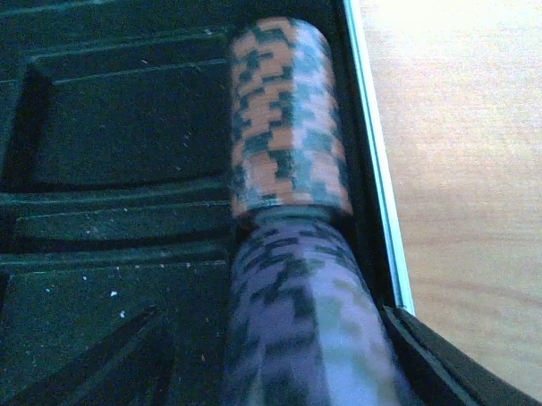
- please estimate depth for the spot at [433, 293]
(Unit: inches) Just the number.
= 5.0
- Depth to the spot at [538, 88], please. (Unit: inches) Just the number.
= 6.0
- How far back from the lens is the spot at [12, 10]? (Unit: inches) Just the number.
= 5.8
